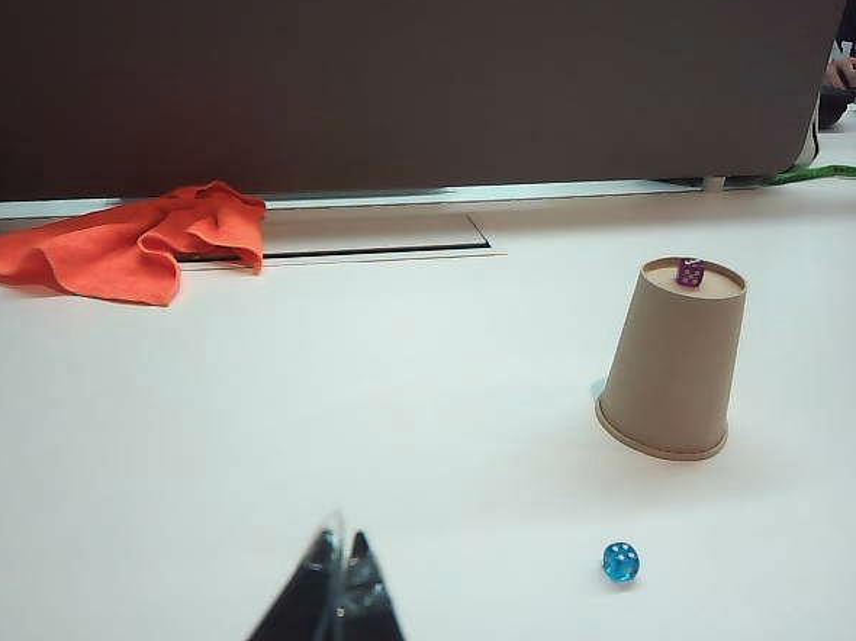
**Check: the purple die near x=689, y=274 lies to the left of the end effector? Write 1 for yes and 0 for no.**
0

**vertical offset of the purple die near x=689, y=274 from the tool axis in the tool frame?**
down 8.0 cm

